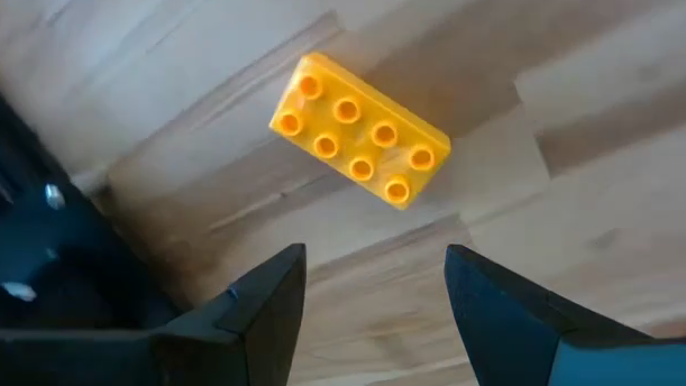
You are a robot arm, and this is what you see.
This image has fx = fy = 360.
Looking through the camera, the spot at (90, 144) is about 19.2 cm away.
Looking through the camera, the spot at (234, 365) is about 5.2 cm away.
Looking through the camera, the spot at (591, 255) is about 15.9 cm away.
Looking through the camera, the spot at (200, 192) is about 19.0 cm away.
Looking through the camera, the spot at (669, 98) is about 12.8 cm away.
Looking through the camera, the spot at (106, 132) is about 18.7 cm away.
